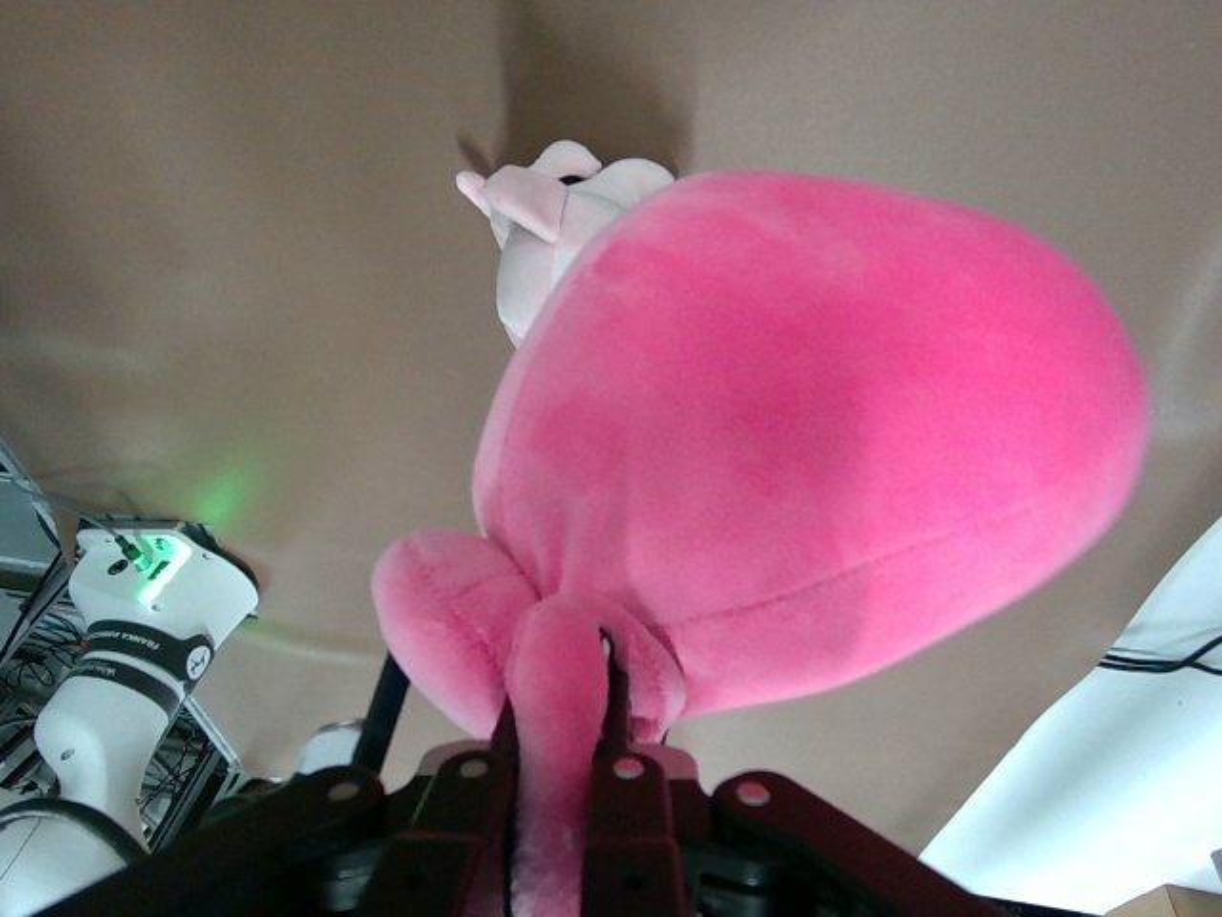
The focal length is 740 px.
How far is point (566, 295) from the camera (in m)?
0.198
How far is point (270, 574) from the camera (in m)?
0.889
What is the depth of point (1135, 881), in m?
1.177
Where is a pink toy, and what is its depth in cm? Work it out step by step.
Pixel: (812, 419)
Endpoints: (423, 688), (1047, 247)
Apparent size = sqrt((1047 - 423)^2 + (688 - 247)^2) = 764 px
Physical size ≈ 19.1 cm
Distance = focal length * physical size / apparent size = 740 * 19.1 / 764 = 18.5 cm
